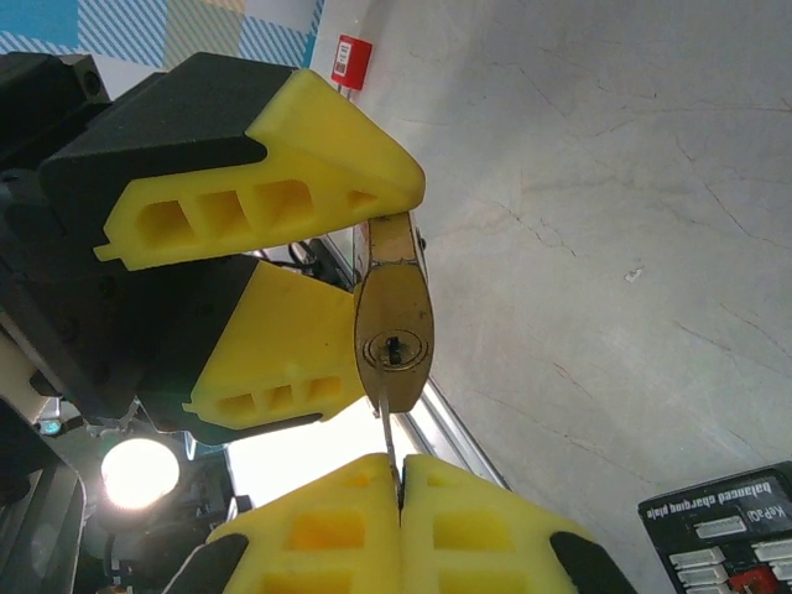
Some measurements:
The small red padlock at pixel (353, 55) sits 47.8 cm from the camera.
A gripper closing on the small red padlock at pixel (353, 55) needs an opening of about 3.5 cm.
